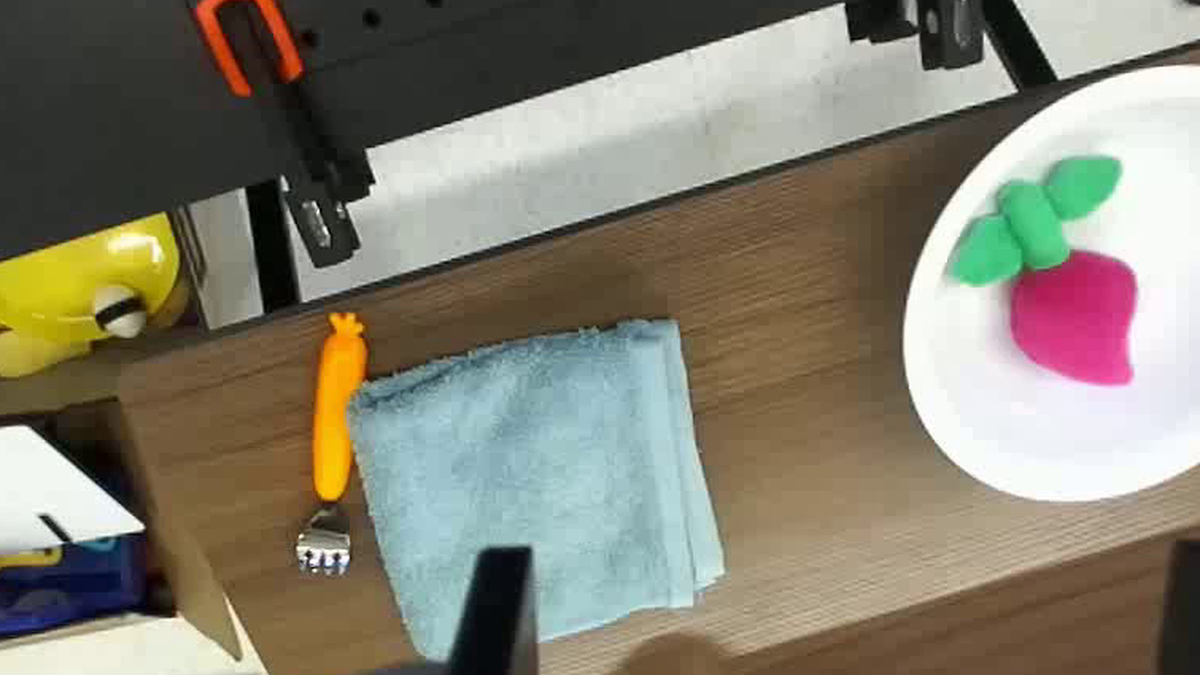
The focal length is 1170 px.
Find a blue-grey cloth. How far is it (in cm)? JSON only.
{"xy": [523, 442], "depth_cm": 55.1}
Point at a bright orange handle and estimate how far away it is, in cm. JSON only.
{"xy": [340, 367], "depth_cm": 53.5}
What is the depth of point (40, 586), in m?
1.154
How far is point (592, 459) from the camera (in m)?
0.562
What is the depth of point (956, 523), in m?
0.673
